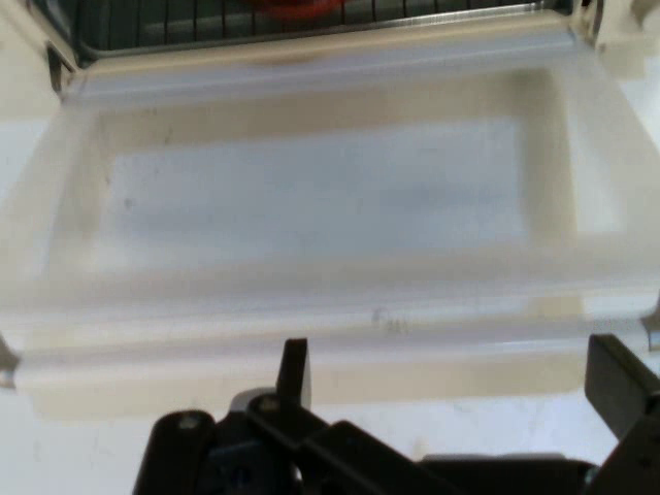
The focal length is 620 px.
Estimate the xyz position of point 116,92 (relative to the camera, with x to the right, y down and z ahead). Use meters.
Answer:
(-0.171, -0.124, 0.502)

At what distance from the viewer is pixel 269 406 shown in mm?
128

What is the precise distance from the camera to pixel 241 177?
482mm

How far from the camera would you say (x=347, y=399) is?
42.7 cm

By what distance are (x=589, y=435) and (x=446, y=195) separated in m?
0.187

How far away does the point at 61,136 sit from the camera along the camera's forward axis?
1.611 ft

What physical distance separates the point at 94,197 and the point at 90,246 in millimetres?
39

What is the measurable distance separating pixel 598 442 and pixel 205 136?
35.6 centimetres

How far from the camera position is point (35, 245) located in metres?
0.460

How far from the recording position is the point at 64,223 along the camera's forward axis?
47.4 cm

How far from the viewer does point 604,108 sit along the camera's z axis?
1.504ft

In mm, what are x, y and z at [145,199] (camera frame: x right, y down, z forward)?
(-143, -37, 486)

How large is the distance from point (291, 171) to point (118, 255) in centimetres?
14.6

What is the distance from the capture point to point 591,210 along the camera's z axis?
1.425ft

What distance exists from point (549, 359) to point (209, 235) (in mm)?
257

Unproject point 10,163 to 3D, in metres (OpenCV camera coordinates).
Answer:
(-0.257, -0.067, 0.507)

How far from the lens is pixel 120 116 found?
0.503 meters

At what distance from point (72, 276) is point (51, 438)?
11.5cm
